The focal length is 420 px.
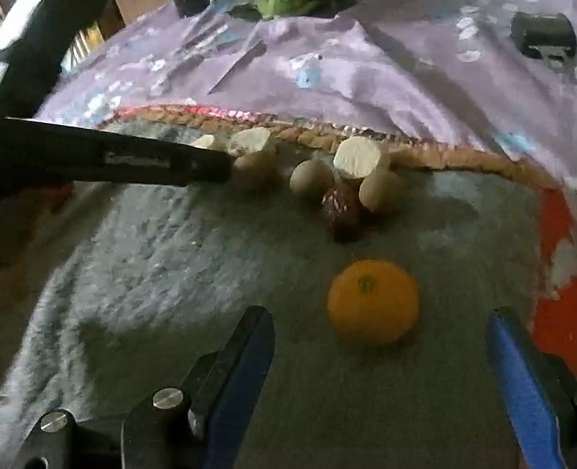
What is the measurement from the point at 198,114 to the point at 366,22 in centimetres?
19.2

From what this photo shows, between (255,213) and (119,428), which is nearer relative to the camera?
(119,428)

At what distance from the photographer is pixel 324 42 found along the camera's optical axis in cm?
35.1

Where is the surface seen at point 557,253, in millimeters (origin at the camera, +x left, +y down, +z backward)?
(-109, 9, -145)

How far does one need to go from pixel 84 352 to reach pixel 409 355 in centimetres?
16.3

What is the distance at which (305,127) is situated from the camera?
0.837ft

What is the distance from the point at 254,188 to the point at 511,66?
0.684 feet

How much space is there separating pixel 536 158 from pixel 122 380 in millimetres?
240

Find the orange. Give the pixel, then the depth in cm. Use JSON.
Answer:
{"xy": [374, 300], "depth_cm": 14.0}

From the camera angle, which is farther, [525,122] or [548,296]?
[525,122]

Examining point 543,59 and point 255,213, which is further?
point 543,59

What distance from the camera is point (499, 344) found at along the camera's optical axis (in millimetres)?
92

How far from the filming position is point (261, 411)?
0.152m

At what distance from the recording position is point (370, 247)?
0.612 ft

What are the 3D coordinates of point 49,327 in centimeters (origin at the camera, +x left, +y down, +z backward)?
(14.3, 5.5, -21.3)

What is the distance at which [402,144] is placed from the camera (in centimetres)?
21.6

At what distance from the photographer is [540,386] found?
0.069m

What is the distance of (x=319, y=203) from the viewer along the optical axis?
205mm
